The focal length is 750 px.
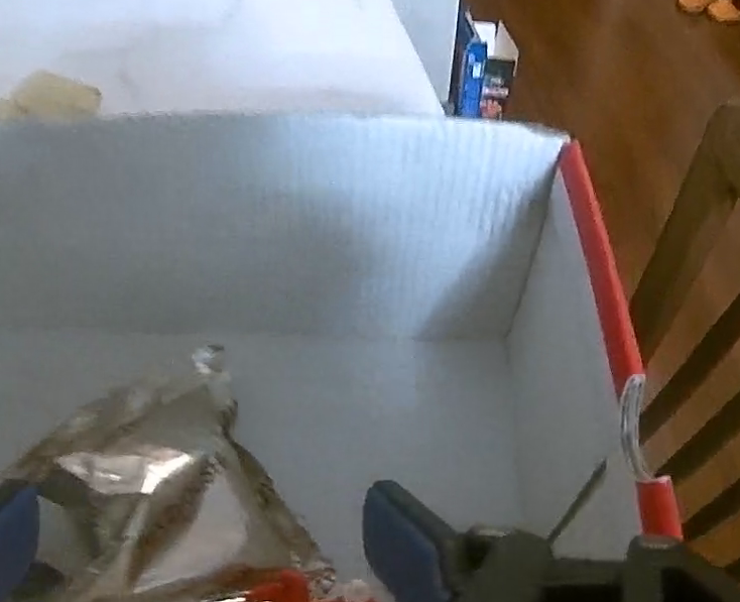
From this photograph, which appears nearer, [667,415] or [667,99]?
[667,415]

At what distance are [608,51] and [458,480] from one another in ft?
6.38

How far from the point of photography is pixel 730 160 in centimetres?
46.0

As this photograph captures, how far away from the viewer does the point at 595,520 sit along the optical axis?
0.655ft

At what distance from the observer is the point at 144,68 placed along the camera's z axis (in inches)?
17.34

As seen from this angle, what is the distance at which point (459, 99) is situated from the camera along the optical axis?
156.2 centimetres

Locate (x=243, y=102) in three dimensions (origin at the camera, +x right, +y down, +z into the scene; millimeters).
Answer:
(-70, -115, 421)

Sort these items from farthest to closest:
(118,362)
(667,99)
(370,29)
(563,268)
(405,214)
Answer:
(667,99), (370,29), (118,362), (405,214), (563,268)

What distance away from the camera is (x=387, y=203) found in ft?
0.86

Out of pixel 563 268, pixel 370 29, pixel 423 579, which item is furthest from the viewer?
pixel 370 29

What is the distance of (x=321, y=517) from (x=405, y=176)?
0.12m

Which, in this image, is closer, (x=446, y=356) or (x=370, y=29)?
(x=446, y=356)

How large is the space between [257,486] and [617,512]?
0.403 feet

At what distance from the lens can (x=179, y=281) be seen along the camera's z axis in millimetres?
286

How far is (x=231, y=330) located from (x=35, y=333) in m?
0.09

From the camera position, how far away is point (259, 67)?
44.4cm

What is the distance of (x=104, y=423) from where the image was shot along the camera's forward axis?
0.24 metres

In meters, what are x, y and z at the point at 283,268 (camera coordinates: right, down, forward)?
(-0.033, -0.012, 0.284)

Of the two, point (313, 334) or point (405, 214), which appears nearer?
point (405, 214)

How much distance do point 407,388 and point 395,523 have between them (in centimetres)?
18.1

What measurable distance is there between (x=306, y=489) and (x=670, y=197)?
151.7 cm

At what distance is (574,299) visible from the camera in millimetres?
228

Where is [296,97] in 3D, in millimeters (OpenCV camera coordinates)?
(-40, -118, 426)
